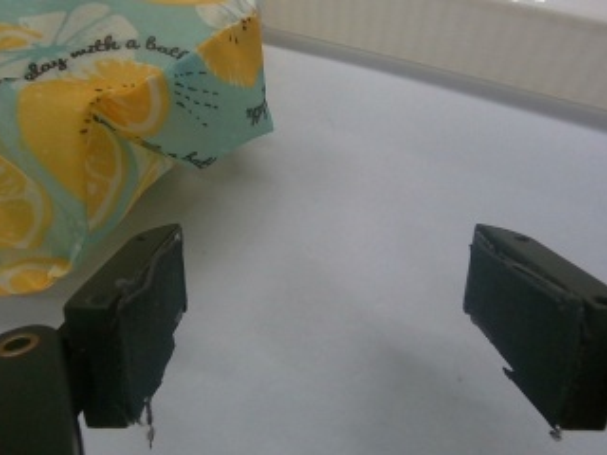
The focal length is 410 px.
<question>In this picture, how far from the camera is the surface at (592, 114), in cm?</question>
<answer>About 18.3 cm from the camera.</answer>
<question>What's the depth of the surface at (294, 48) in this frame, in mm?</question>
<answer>Somewhere near 215 mm.</answer>
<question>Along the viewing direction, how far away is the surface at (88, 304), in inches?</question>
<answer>Depth: 2.5 in.</answer>
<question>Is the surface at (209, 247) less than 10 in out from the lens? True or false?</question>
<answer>true</answer>
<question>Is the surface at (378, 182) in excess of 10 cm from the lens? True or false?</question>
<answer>true</answer>
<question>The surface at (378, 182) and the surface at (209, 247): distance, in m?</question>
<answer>0.072 m or so.</answer>
